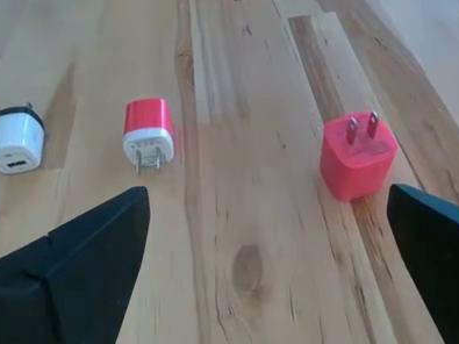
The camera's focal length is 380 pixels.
To wedge a folded napkin into the gap between the white adapter at <13, 152> and the red adapter at <358, 144>, which side of the white adapter at <13, 152> should it go against, from the camera's view: right or left? Right
Swiping on a touchscreen showing this image from the white adapter at <13, 152> straight over to the red adapter at <358, 144>, would the swipe go left or right? Right
